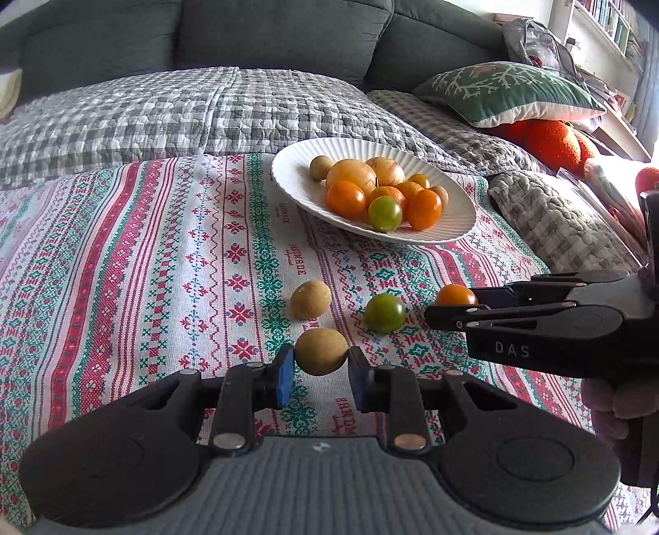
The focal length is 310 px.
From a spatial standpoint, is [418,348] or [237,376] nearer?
[237,376]

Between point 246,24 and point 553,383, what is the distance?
37.17 inches

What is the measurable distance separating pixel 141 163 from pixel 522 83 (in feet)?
2.165

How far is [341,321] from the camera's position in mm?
212

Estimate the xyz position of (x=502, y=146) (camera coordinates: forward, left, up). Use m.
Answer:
(0.413, -0.306, 0.228)

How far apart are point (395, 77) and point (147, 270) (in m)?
0.859

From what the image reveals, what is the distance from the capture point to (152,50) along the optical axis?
0.567 meters

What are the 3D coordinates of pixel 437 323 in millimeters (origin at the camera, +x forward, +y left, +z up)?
(197, -80, -28)

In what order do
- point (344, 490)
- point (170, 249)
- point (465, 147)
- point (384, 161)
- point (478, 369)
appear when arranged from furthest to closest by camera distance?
1. point (465, 147)
2. point (384, 161)
3. point (170, 249)
4. point (478, 369)
5. point (344, 490)

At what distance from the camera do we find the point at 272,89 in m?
0.492

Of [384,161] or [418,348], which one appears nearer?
[418,348]

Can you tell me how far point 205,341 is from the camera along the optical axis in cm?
17.7

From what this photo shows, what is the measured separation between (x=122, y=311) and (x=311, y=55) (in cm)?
79.8

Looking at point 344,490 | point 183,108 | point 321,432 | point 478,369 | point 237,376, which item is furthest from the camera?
point 183,108

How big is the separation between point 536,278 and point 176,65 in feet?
3.087

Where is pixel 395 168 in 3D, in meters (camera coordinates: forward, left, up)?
(0.290, -0.076, 0.114)

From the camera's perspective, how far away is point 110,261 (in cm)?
19.9

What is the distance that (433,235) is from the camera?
0.816 ft

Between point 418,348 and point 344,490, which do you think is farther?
point 418,348

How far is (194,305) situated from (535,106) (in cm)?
65.5

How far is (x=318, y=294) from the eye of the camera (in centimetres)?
19.8

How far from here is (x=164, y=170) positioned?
29.6 cm

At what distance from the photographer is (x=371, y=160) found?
0.301m
